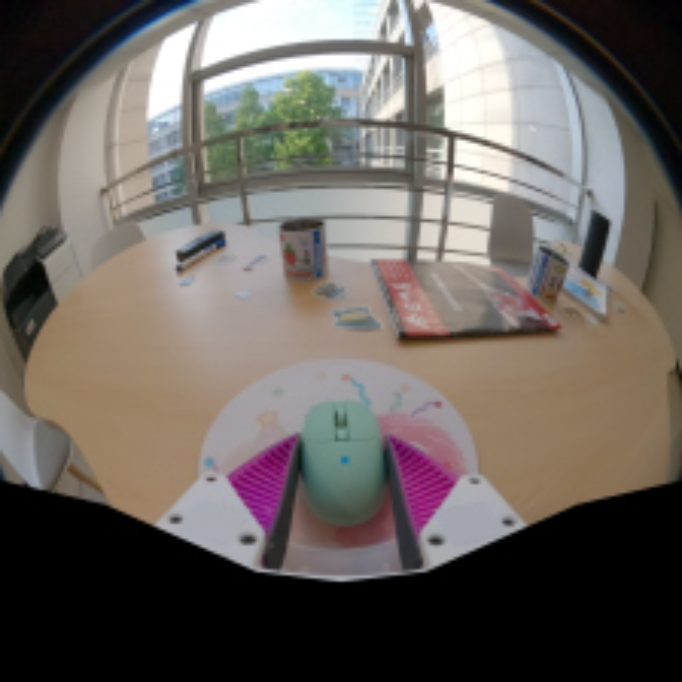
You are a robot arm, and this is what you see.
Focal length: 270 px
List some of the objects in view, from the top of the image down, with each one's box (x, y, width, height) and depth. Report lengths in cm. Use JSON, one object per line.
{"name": "white chair", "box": [487, 195, 46, 82], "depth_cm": 116.9}
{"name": "tin can", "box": [280, 219, 46, 61], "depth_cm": 36.4}
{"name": "tin can", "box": [527, 247, 42, 57], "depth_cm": 35.0}
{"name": "red and black book", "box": [371, 259, 189, 79], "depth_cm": 35.2}
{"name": "sticker", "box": [314, 283, 33, 15], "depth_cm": 38.4}
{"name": "sticker", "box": [332, 308, 52, 24], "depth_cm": 33.5}
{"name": "round mouse pad", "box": [198, 359, 280, 189], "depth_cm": 22.8}

